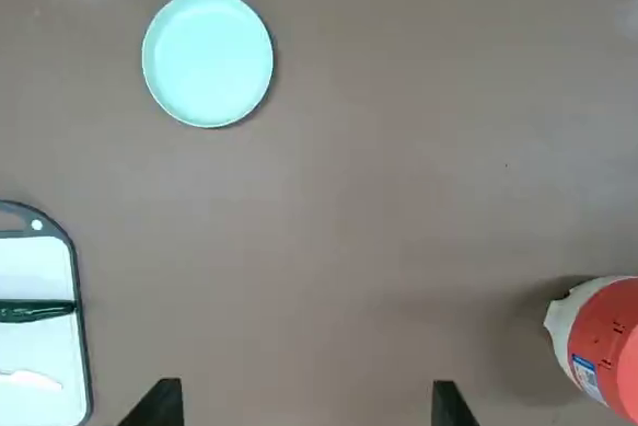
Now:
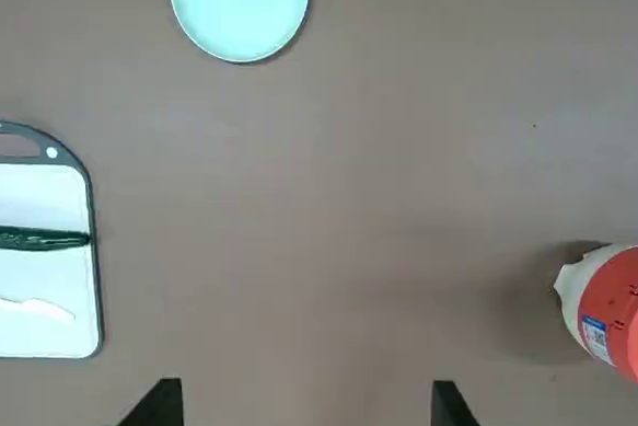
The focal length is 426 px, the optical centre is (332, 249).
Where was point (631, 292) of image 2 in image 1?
[615, 330]
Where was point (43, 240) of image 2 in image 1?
[29, 311]
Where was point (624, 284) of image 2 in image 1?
[609, 320]
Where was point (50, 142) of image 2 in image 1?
[35, 215]
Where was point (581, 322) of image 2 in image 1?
[572, 361]
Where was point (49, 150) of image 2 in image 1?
[34, 223]
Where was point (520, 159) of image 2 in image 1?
[495, 199]
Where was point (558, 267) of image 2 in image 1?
[547, 304]
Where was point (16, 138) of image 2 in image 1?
[3, 214]
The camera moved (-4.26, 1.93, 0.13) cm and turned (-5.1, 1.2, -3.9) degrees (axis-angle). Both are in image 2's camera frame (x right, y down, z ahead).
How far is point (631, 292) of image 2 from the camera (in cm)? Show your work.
Match in image 1: (615, 330)
Lens distortion: small
With the camera's turn undone = (615, 330) rotated by (5.1, -1.2, 3.9) degrees = (594, 309)
Disparity in x = 594 - 631 = -37 px
Pixels from centre = 594 - 332 = 262 px
Depth = (focal length · move right - pixels from centre · move ahead) / disparity = (426 · (-4.26) - 262 · 0.13) / (-37) = (-1814.76 - 34.06) / (-37) = -1848.82 / (-37) = 50.0 cm
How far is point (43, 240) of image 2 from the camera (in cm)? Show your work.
Match in image 1: (29, 311)
Lens distortion: small
With the camera's turn undone = (29, 311) rotated by (5.1, -1.2, 3.9) degrees = (15, 252)
Disparity in x = 15 - 43 = -28 px
Pixels from centre = 15 - 332 = -317 px
Depth = (focal length · move right - pixels from centre · move ahead) / disparity = (426 · (-4.26) - (-317) · 0.13) / (-28) = (-1814.76 - (-41.21)) / (-28) = -1773.55 / (-28) = 63.3 cm
